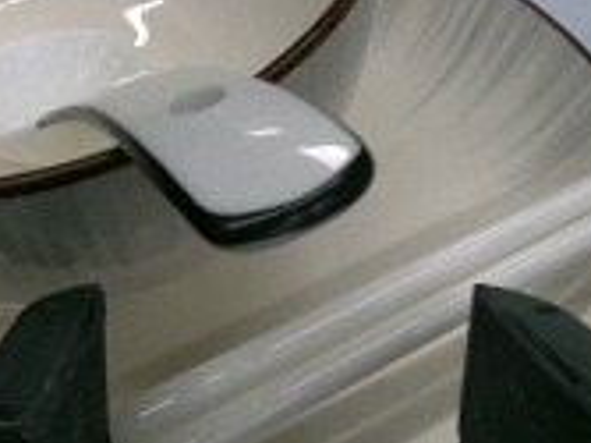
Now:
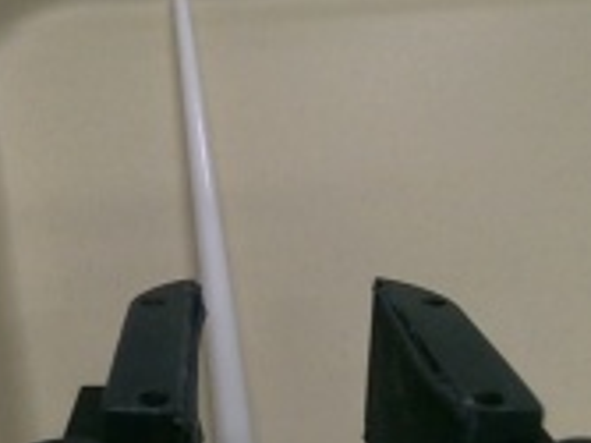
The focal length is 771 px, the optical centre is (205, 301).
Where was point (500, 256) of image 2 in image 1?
out of view
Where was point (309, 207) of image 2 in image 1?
out of view
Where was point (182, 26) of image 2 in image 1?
out of view
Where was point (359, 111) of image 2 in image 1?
out of view
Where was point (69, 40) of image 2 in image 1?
out of view
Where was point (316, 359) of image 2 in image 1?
out of view
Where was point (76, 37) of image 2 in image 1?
out of view
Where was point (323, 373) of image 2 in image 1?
out of view
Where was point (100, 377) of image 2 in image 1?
on the gripper
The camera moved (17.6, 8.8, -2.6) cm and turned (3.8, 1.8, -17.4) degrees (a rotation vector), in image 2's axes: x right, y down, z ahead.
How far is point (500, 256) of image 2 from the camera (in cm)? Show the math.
Match in image 1: out of view, so can't triangulate
Depth by eye ≈ 16.8 cm
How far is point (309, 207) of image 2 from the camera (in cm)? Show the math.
Match in image 1: out of view, so can't triangulate
Depth by eye ≈ 17.2 cm
